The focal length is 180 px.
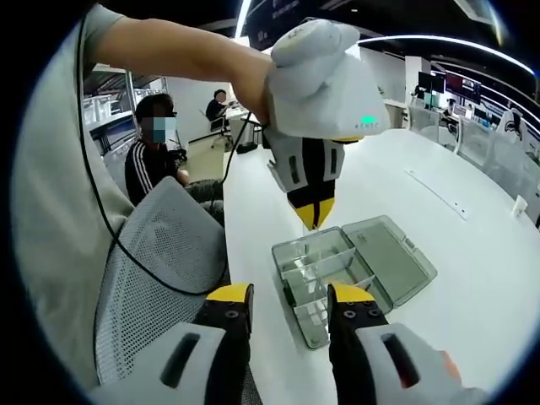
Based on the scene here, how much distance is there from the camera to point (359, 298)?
0.277 feet

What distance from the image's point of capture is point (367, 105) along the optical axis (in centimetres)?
8.1

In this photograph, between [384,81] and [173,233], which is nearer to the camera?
[173,233]

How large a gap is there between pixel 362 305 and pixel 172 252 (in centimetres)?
26.3

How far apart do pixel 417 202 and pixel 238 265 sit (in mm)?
452

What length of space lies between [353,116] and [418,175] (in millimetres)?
581

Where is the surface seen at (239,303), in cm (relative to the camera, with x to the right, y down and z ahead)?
(-2.3, 5.3, 8.3)

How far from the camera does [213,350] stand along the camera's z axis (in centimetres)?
4.5

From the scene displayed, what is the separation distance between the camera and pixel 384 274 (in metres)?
0.23

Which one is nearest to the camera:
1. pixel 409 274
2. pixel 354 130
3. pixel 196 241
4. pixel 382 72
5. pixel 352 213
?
pixel 354 130

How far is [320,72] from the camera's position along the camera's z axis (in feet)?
0.21

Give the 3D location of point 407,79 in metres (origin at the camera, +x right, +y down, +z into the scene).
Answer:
(3.965, -4.015, 3.549)

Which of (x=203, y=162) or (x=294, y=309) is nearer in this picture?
(x=294, y=309)

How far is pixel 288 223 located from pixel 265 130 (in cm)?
25.5

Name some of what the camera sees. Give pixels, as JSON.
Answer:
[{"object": "box", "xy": [325, 283]}, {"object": "grey mesh chair", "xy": [160, 253]}, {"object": "person", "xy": [156, 160]}]

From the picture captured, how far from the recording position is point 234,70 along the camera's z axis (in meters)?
0.12

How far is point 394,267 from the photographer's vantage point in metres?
0.23

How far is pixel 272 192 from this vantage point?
1.532 ft
